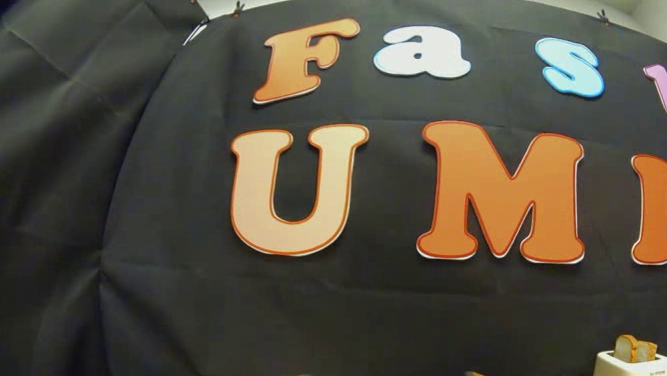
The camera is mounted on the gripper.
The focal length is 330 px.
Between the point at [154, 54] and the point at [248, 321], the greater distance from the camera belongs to the point at [154, 54].
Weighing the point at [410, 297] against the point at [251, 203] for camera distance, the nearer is the point at [410, 297].
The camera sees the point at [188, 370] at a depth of 612 millimeters.
